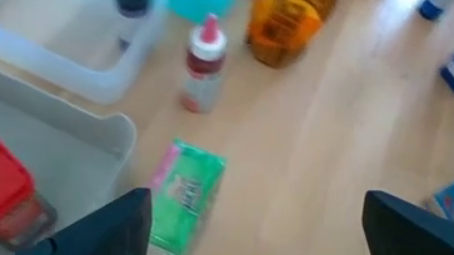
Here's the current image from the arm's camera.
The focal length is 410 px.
Express, in the camera's frame, the shift needed to bring the red-capped bottle at (208, 38) to the location of the green box at (185, 183): left/right, up/down, forward/back. (Unit: inches) No need to be exact. Use signs: + is right and up and forward.
+0, -4, -3
Is the red-capped bottle too wide relative to a 2.7in gripper opening? (Y/N)
N
